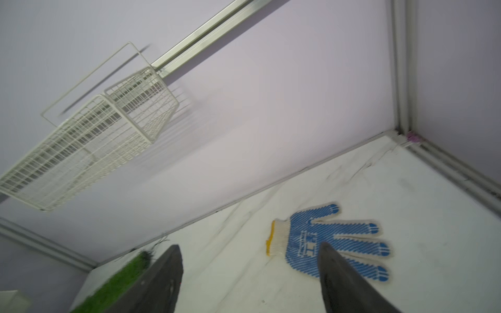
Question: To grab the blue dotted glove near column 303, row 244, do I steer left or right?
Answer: I'm going with right.

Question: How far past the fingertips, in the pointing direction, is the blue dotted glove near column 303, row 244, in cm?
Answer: 18.2 centimetres.

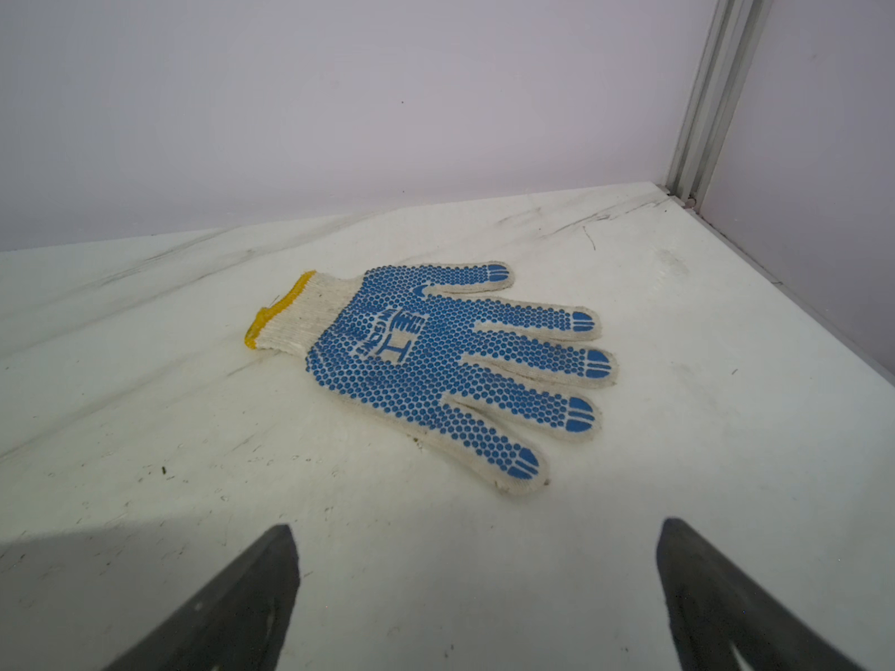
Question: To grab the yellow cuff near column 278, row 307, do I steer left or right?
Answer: I'm going with left.

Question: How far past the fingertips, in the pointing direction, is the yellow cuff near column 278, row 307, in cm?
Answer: 16.8 centimetres.

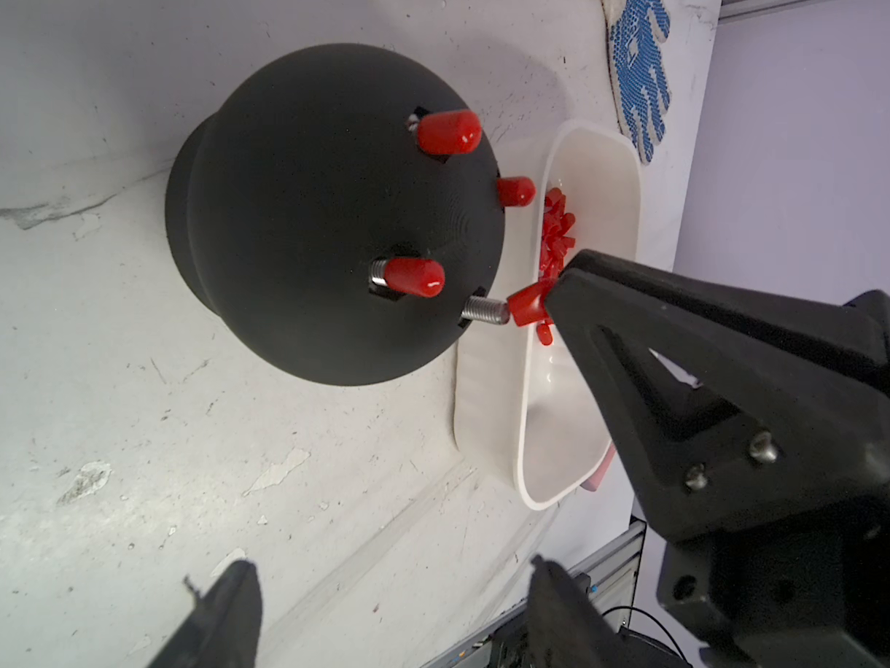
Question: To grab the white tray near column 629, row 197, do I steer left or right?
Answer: I'm going with right.

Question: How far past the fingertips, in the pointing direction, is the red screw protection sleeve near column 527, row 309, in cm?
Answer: 8.0 centimetres.

